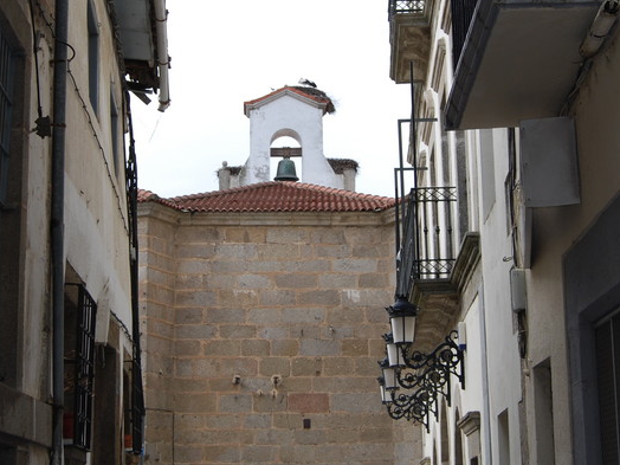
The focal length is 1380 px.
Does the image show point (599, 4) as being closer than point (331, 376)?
Yes

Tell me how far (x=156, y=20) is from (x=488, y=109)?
739 centimetres

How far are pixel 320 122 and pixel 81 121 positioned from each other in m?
21.6

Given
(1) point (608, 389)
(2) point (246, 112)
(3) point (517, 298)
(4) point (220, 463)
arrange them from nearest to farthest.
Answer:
1. (1) point (608, 389)
2. (3) point (517, 298)
3. (4) point (220, 463)
4. (2) point (246, 112)

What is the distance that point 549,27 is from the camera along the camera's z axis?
19.8ft

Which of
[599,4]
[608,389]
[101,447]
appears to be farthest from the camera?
[101,447]

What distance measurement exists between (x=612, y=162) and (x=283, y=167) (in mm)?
25732

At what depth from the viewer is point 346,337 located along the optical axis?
24.3 metres

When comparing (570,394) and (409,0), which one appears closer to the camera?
(570,394)

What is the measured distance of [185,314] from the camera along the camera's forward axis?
80.2ft

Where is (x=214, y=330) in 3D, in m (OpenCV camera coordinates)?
(-1.69, 1.74, 24.42)

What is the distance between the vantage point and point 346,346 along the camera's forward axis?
2423cm

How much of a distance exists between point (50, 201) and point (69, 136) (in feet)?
3.30

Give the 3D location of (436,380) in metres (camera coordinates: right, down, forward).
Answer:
(1.24, 1.45, 13.63)

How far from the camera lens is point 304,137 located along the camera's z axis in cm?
3147

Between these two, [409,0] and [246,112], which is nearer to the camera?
[409,0]

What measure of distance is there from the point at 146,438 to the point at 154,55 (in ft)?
32.3

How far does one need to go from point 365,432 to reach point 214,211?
4.75m

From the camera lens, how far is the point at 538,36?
611 cm

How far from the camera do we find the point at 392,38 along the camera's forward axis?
16.8m

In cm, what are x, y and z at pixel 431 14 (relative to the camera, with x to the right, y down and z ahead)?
(142, -254, 1602)

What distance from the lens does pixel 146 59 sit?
594 inches

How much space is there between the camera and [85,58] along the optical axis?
10.4 meters
